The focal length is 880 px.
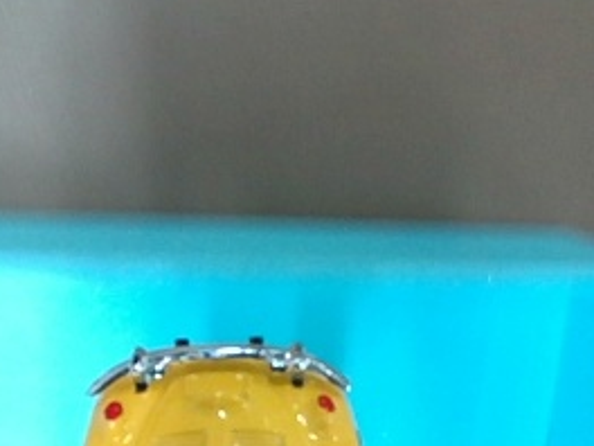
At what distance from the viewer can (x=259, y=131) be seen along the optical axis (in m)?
0.303

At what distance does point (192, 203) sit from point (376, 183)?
0.217 feet

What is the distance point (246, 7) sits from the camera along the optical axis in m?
0.294

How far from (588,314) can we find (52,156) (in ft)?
0.672

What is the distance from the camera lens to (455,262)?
0.243 m

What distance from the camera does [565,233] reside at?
336mm

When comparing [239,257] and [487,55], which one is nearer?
[239,257]

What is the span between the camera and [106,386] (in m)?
0.143

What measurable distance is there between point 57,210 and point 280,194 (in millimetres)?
76

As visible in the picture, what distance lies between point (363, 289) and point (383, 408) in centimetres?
5.0

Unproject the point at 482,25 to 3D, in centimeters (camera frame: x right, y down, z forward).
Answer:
(6.4, -6.8, 31.3)

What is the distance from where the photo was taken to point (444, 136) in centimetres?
31.8

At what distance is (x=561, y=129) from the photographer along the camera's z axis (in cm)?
32.8

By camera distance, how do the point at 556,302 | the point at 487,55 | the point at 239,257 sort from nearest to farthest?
the point at 239,257, the point at 487,55, the point at 556,302

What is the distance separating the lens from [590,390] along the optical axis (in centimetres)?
33.1

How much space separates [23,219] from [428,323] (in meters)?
0.152

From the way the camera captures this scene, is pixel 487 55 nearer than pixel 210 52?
No

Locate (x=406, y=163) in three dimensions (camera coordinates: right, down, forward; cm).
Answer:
(3.9, -2.1, 31.7)

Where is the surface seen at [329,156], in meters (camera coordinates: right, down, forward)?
(0.011, -0.023, 0.310)

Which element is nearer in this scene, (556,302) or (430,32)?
(430,32)

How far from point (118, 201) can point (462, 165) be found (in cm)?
12.4

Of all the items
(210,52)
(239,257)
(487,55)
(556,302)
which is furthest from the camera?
(556,302)

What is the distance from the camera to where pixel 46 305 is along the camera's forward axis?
0.298 metres
